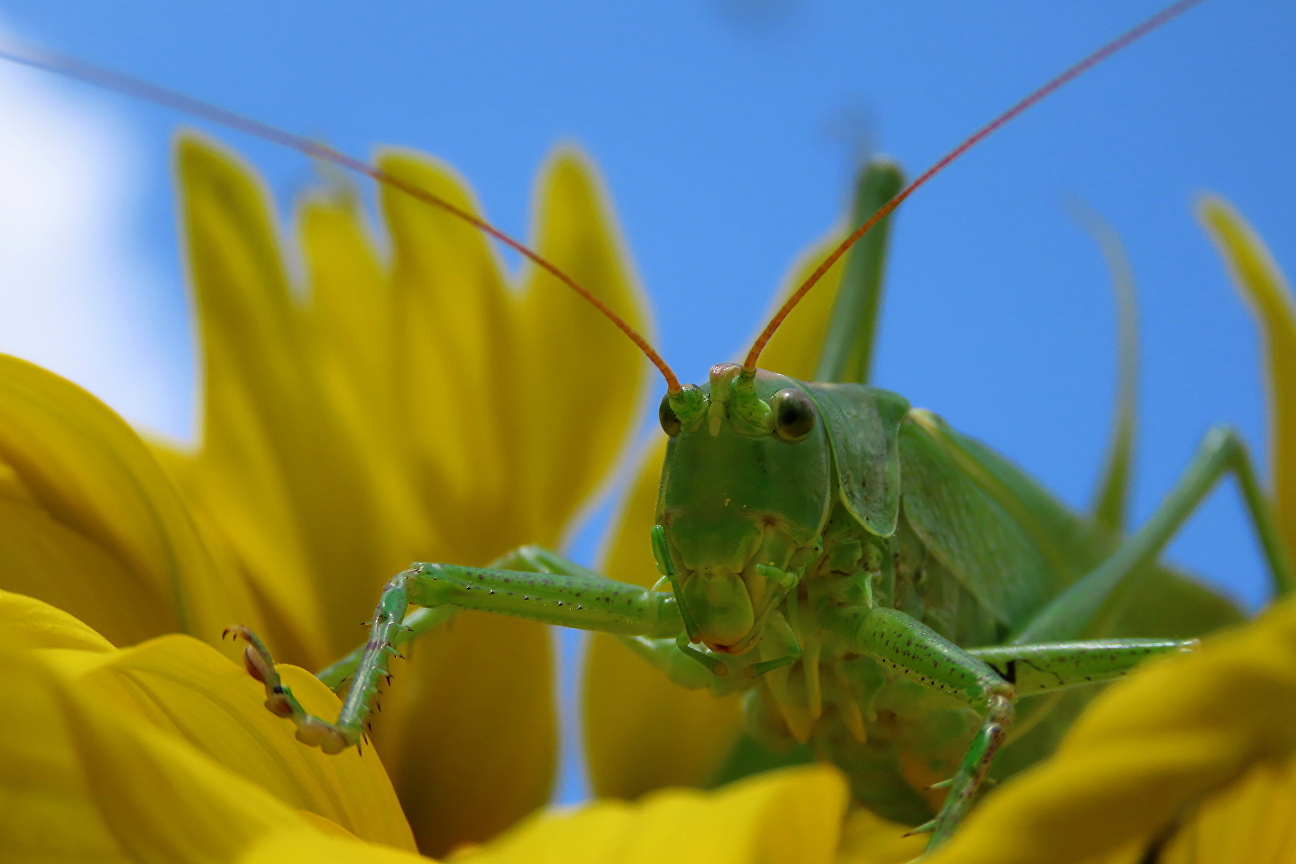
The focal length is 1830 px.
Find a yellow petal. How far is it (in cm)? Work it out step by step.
Location: (474, 514)
Endpoints: (438, 166), (480, 840)
Span in pixels = √((480 - 438)² + (840 - 166)²) = 675 px
Real span ≈ 3.6 cm
Distance = focal length · real span / span in pixels = 1830 · 3.6 / 675 = 9.8 cm
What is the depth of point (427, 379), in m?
0.10
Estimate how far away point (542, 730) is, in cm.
9.9
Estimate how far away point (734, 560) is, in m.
0.08
